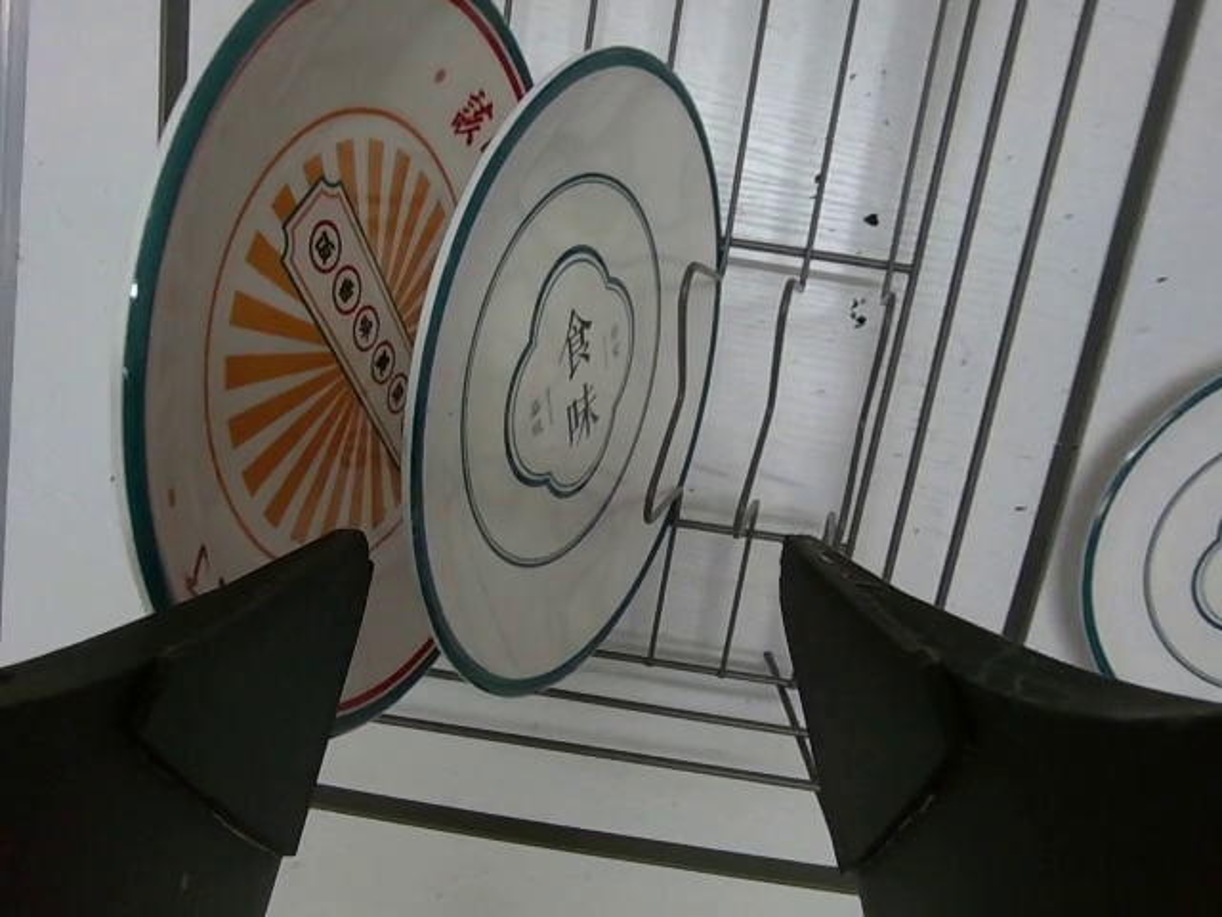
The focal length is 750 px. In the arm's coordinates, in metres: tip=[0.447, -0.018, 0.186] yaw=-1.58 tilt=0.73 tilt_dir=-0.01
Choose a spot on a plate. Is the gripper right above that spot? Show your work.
Plate: pixel (545, 371)
Spot straight below the gripper: (584, 472)
Gap right in the image ≈ -0.009 m
Gap up in the image ≈ 0.033 m
Image right, in the arm's axes = (cos(yaw), sin(yaw)) = (cos(-1.58), sin(-1.58)) = (-0.009, -1.000)
Image up, in the arm's axes = (-sin(yaw), cos(yaw)) = (1.000, -0.009)
Move = gap right · image right + gap up · image up = -0.009 · (-0.009, -1.000) + 0.033 · (1.000, -0.009) = (0.033, 0.009) m
Goal = tip + move = (0.447, -0.018) + (0.033, 0.009) = (0.480, -0.009) m
Length of the move = √(0.033² + 0.009²) = 0.034 m
Lined up (within 0.02 m)? 0.034 ≥ 0.02, so no
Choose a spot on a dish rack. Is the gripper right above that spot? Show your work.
Dish rack: pixel (902, 262)
Spot straight below the gripper: (584, 472)
Gap right in the image ≈ 0.124 m
Gap up in the image ≈ 0.072 m
Image right, in the arm's axes = (cos(yaw), sin(yaw)) = (cos(-1.58), sin(-1.58)) = (-0.009, -1.000)
Image up, in the arm's axes = (-sin(yaw), cos(yaw)) = (1.000, -0.009)
Move = gap right · image right + gap up · image up = 0.124 · (-0.009, -1.000) + 0.072 · (1.000, -0.009) = (0.071, -0.125) m
Goal = tip + move = (0.447, -0.018) + (0.071, -0.125) = (0.518, -0.143) m
Length of the move = √(0.071² + (-0.125)²) = 0.144 m
Lined up (within 0.02 m)? 0.144 ≥ 0.02, so no
